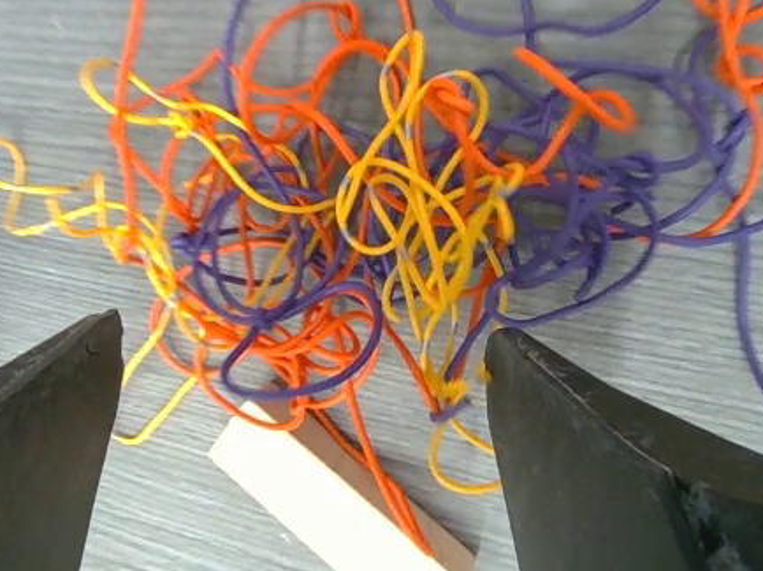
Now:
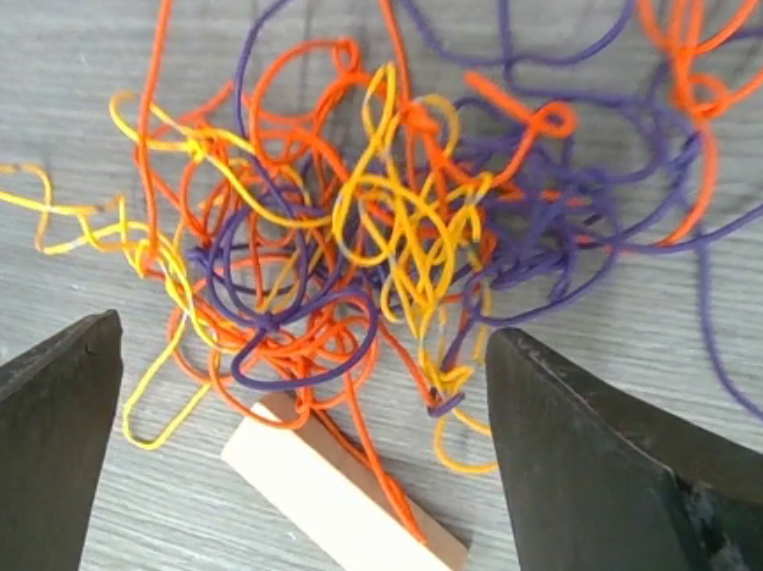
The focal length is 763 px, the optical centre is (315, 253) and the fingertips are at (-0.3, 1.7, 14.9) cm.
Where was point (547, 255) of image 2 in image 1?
[574, 247]
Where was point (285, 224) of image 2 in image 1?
[280, 209]
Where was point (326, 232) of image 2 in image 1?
[324, 217]
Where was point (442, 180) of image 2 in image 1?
[467, 166]
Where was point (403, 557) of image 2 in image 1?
[407, 564]
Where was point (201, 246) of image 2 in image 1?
[186, 232]
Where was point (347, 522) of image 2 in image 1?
[347, 526]
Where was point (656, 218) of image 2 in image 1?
[697, 206]
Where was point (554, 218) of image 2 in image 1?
[590, 209]
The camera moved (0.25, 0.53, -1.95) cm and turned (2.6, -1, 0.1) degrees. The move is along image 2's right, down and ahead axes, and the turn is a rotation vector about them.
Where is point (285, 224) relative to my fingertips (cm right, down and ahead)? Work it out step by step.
Match in image 1: (280, 209)
Lens distortion: small
Corrected for the turn = (280, 209) rotated by (-2.6, 1, -0.1) degrees = (293, 244)
Shift in y = 244 - 224 = 20 px
Pixels from centre = 244 - 253 = -9 px
Depth = (focal length * move down - pixels from centre * move ahead) / shift = (763 * 0.53 - (-9) * (-1.95)) / 20 = (404.39 - 17.55) / 20 = 386.84 / 20 = 19.3 cm
Right of the camera = (x - centre x) * depth / focal length = (285 - 315) * 19.3 / 763 = -0.8 cm
Down from the camera = (y - centre y) * depth / focal length = (224 - 253) * 19.3 / 763 = -0.7 cm
From the fingertips = (right, down, depth) - fingertips = (-0.8, -0.7, 19.3) - (-0.3, 1.7, 14.9) = (-0.5, -2.4, 4.4) cm
If I closed now, would that point be between the fingertips? no
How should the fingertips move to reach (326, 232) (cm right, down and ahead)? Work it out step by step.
Match in image 1: (324, 217)
Lens distortion: small
Corrected for the turn = (324, 217) rotated by (-2.6, 1, -0.1) degrees = (337, 252)
Shift in y = 252 - 232 = 20 px
Pixels from centre = 252 - 253 = -1 px
Depth = (focal length * move down - pixels from centre * move ahead) / shift = (763 * 0.53 - (-1) * (-1.95)) / 20 = (404.39 - 1.95) / 20 = 402.44 / 20 = 20.1 cm
Right of the camera = (x - centre x) * depth / focal length = (326 - 315) * 20.1 / 763 = 0.3 cm
Down from the camera = (y - centre y) * depth / focal length = (232 - 253) * 20.1 / 763 = -0.6 cm
From the fingertips = (right, down, depth) - fingertips = (0.3, -0.6, 20.1) - (-0.3, 1.7, 14.9) = (0.6, -2.3, 5.2) cm
If I closed now, would that point be between the fingertips? no
